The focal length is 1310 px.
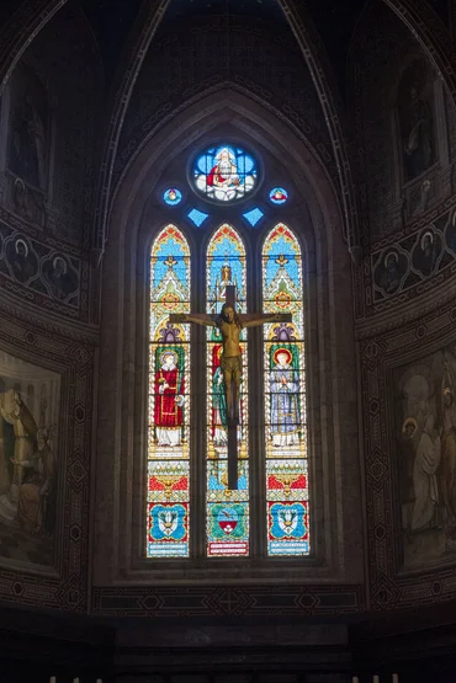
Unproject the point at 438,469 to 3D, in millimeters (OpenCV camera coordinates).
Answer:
(3254, 1985, 20346)

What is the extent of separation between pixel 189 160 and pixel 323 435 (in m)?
5.84

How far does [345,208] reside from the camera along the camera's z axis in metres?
22.8

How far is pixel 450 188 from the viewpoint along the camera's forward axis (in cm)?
2121

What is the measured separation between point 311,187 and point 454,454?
6033 mm

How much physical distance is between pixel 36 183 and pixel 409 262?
6.43 metres

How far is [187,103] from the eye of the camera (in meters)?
23.8

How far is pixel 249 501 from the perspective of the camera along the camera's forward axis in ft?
71.2

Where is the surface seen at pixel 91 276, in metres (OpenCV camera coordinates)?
(-2.35, -1.13, 22.69)

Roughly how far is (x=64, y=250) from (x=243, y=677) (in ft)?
25.3

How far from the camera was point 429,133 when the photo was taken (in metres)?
22.1

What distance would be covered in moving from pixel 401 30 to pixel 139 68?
4625mm

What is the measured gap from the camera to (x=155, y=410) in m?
22.3

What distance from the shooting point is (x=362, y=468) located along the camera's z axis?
70.0 ft

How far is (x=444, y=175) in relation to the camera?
70.3ft

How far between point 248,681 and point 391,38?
1131 cm

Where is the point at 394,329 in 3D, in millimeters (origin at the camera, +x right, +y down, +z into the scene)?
(2757, -203, 21690)

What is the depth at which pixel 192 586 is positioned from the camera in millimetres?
20935
